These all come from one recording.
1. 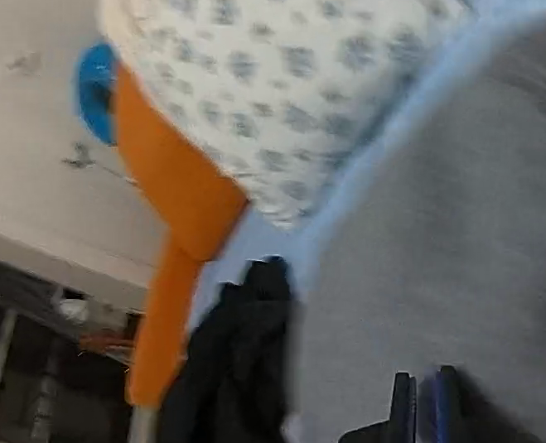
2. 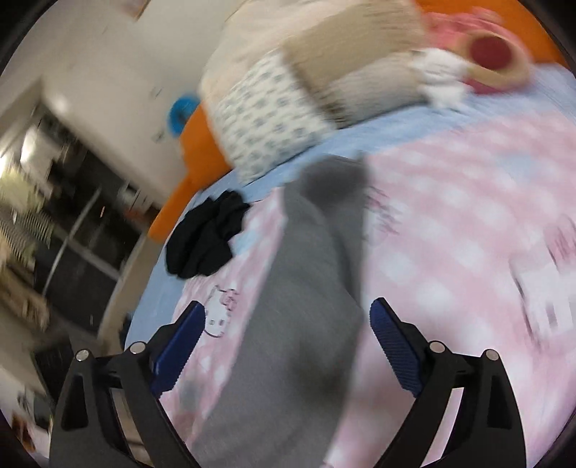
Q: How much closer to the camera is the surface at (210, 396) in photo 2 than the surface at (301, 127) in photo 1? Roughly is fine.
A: 0.2 meters
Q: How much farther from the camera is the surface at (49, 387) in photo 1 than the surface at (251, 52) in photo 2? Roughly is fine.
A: 2.0 meters
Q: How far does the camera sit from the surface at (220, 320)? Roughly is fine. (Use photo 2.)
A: 0.5 meters
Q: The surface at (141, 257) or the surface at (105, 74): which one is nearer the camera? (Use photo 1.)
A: The surface at (105, 74)
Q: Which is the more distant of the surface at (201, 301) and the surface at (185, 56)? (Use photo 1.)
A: The surface at (201, 301)
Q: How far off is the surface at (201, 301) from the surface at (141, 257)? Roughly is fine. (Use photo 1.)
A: 0.4 meters
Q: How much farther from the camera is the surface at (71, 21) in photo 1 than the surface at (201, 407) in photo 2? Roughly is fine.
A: 1.0 meters
